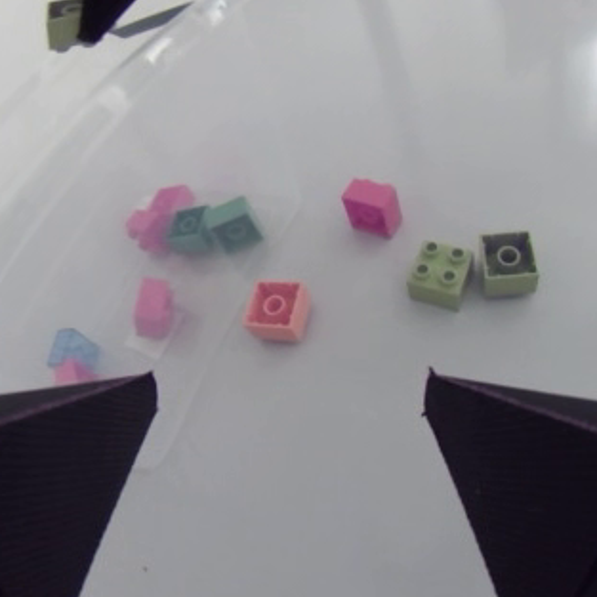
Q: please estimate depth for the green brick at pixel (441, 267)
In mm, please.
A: The estimated depth of the green brick at pixel (441, 267) from the camera is 234 mm.
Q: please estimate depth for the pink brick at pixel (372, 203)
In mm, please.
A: The estimated depth of the pink brick at pixel (372, 203) from the camera is 264 mm.
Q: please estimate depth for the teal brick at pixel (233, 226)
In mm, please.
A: The estimated depth of the teal brick at pixel (233, 226) from the camera is 276 mm.
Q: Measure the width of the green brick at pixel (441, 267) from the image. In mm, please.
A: A gripper closing on the green brick at pixel (441, 267) needs an opening of about 32 mm.
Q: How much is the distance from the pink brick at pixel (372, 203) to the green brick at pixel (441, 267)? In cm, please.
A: The real-world distance between the pink brick at pixel (372, 203) and the green brick at pixel (441, 267) is approximately 6.1 cm.
